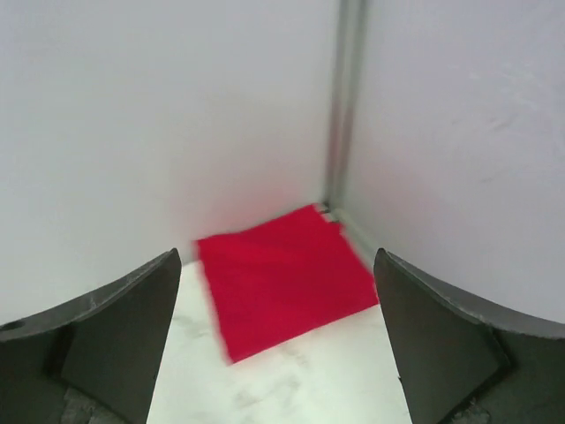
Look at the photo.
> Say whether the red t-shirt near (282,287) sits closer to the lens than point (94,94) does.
no
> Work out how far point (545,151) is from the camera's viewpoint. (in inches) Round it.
12 in
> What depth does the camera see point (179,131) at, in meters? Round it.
0.41 m
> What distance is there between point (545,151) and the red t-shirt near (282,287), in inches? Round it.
14 in
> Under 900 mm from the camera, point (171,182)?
yes
